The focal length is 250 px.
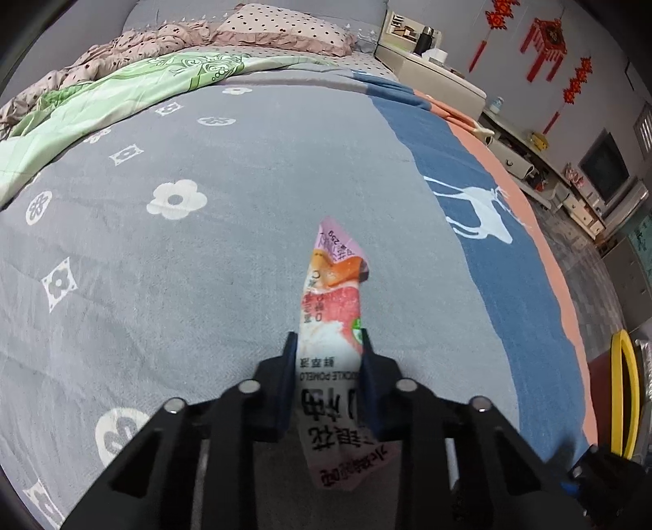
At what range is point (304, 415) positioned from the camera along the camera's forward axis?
89mm

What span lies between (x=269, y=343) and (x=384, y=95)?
1.544ft

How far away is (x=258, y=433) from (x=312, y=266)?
0.263ft

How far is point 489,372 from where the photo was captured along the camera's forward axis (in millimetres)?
128

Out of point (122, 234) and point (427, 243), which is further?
point (427, 243)

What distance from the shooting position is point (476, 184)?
0.804ft

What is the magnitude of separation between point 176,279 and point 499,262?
0.244 meters

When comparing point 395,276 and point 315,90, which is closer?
point 395,276

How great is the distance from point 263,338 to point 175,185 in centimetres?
14.0

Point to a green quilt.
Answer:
[122, 89]

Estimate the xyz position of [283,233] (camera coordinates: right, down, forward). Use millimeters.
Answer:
(-28, -29, 158)

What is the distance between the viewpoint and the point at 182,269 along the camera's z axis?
0.129 metres

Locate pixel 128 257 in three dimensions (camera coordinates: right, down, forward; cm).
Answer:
(-12.6, -1.3, 12.2)

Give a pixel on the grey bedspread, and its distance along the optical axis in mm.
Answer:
(183, 285), 124 mm

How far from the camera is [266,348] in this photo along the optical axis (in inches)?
4.61

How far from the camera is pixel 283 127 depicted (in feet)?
0.773

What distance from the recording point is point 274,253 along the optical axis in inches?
5.84

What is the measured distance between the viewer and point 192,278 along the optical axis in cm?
12.7

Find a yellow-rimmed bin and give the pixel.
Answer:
[623,391]
